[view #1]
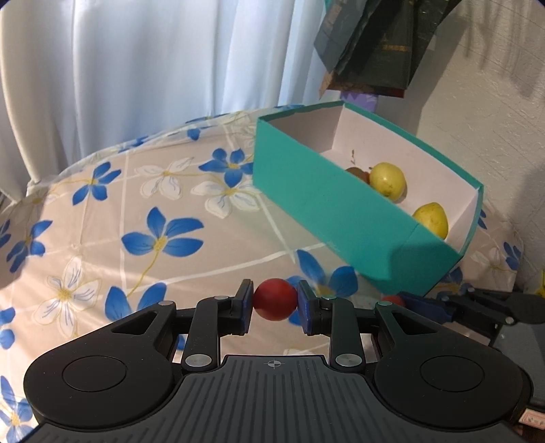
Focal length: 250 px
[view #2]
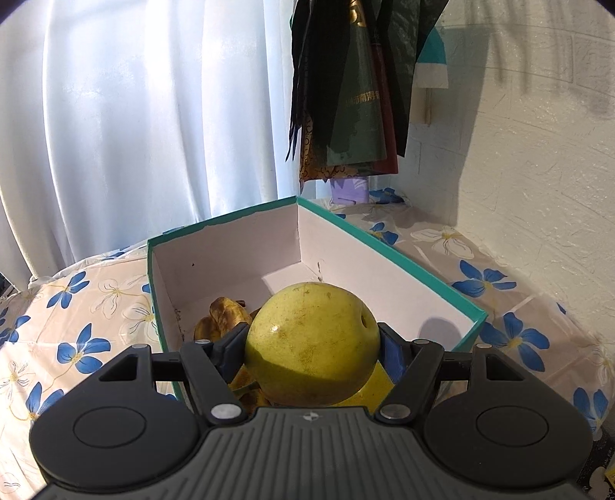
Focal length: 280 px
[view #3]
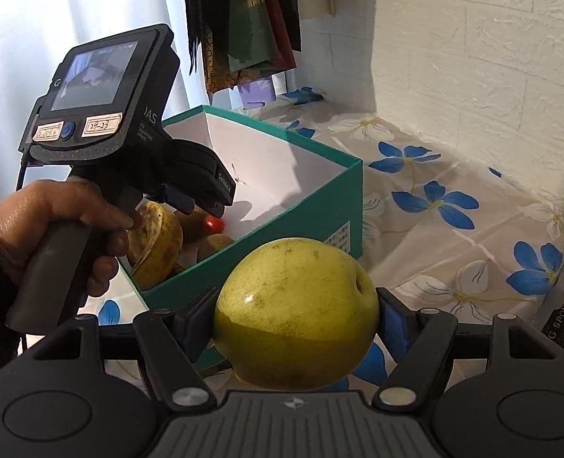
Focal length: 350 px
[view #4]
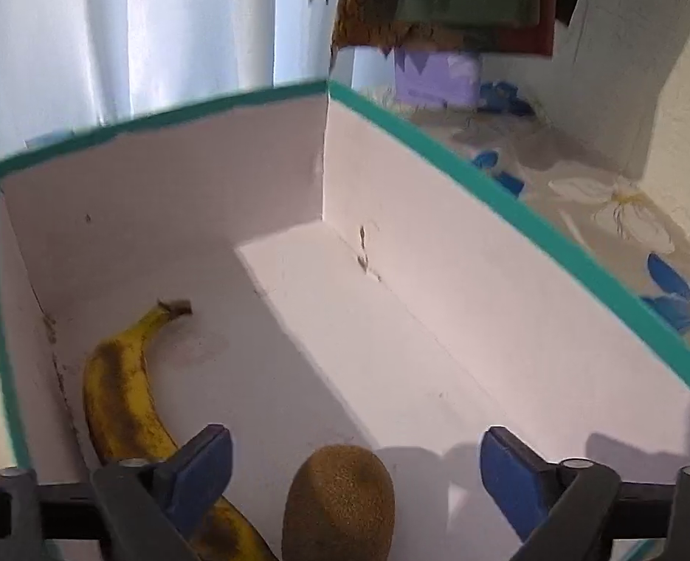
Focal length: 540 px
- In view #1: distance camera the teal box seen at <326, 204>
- 0.286 m
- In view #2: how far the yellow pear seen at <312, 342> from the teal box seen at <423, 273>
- 0.158 m
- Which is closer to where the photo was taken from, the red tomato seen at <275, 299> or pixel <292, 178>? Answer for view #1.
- the red tomato seen at <275, 299>
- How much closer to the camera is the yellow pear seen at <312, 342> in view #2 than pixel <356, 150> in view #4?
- 0.224 m
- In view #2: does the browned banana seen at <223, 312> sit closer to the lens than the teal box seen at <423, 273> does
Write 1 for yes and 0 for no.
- 0
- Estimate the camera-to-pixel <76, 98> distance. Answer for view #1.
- 0.330 m
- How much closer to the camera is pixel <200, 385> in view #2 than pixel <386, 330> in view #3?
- 0.047 m
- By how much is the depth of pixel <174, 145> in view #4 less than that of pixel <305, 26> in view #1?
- 0.186 m
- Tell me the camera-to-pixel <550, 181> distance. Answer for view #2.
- 0.283 m
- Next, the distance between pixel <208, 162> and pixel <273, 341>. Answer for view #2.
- 0.541 m
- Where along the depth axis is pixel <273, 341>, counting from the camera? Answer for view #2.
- 0.105 m
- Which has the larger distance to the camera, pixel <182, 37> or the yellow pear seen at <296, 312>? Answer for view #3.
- pixel <182, 37>
